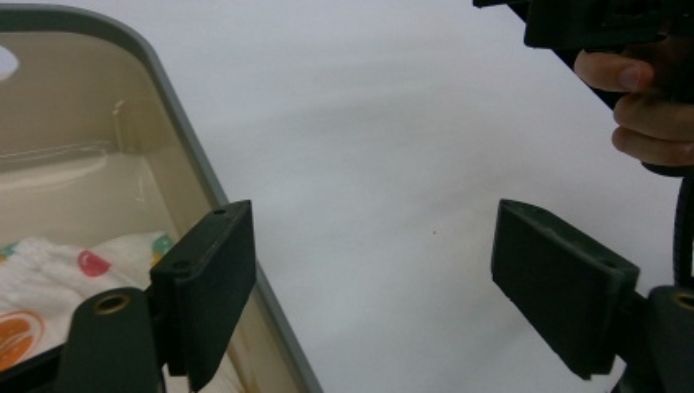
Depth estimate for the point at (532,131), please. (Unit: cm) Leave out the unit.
43.2
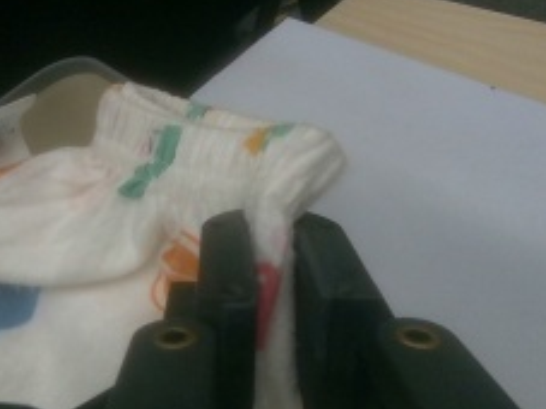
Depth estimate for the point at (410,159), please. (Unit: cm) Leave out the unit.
34.5
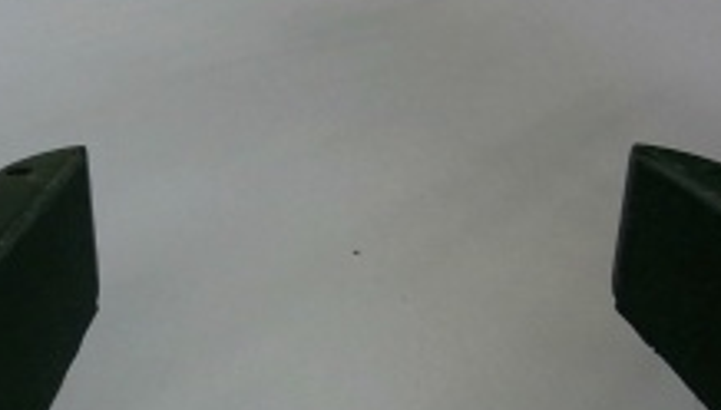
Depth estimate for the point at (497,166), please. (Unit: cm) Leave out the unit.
33.2
